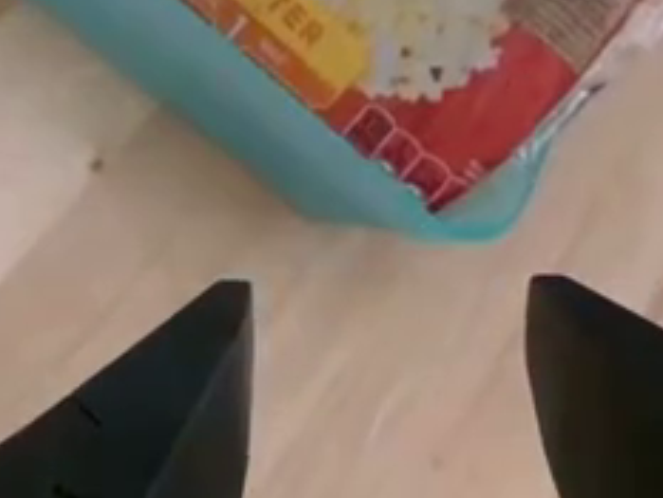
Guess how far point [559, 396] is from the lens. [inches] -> Approx. 3.8 in
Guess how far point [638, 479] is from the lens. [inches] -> Approx. 3.2 in
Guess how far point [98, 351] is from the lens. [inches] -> Approx. 9.7 in
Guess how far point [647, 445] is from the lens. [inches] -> Approx. 3.1 in
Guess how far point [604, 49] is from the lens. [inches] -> Approx. 9.7 in
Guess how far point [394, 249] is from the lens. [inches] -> Approx. 11.5 in
